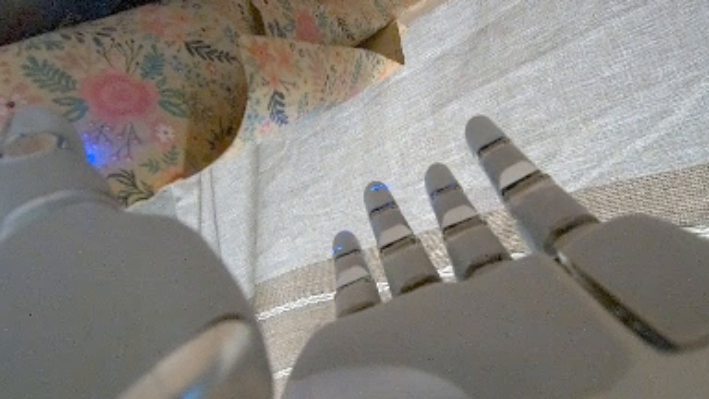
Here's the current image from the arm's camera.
please estimate depth for pixel (x=504, y=0)
In centimetres, please. Answer in a sentence.

From where the picture was taken, pixel (x=504, y=0) is about 42.9 centimetres away.

Is pixel (x=420, y=113) less than 30 centimetres away from where the picture was taken?

No.

Ranking pixel (x=407, y=87) and pixel (x=665, y=163) by distance from the camera, which comes out farther? Answer in a sentence.

Of pixel (x=407, y=87) and pixel (x=665, y=163), the one farther from the camera is pixel (x=407, y=87).

I'd like to know which is nearer the camera: pixel (x=240, y=189) or pixel (x=325, y=274). Answer in a sentence.

Of pixel (x=240, y=189) and pixel (x=325, y=274), the lower depth value goes to pixel (x=325, y=274).

Estimate the distance from the camera to pixel (x=479, y=106). In centimetres, please. Answer in a sentence.

Relative to the camera, pixel (x=479, y=106) sits at a depth of 46.4 centimetres.

